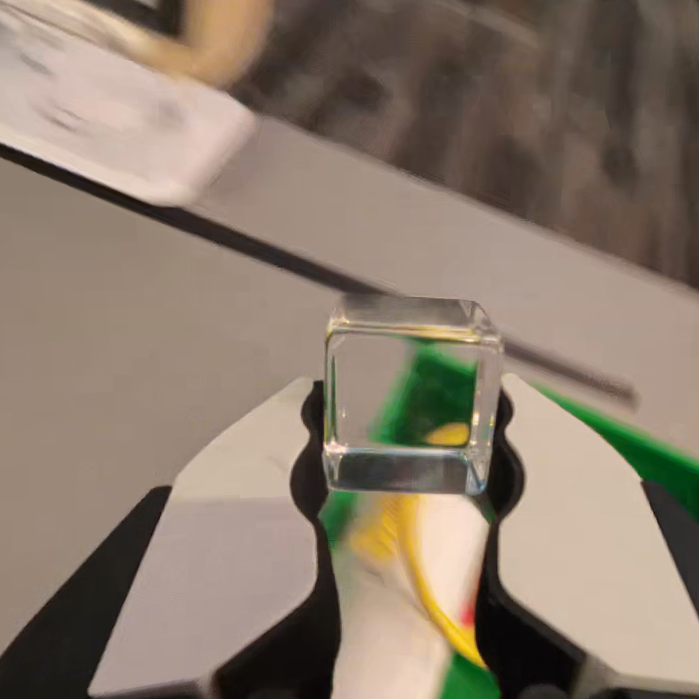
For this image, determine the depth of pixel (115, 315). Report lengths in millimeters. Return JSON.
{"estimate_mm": 412}
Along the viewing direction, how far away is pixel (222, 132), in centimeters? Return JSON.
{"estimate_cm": 54.3}
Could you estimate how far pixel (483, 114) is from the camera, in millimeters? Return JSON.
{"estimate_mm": 2014}
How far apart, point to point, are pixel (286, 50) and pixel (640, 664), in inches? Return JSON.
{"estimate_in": 87.8}
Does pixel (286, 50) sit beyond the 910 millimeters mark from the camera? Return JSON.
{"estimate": true}
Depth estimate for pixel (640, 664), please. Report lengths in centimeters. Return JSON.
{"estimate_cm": 5.6}
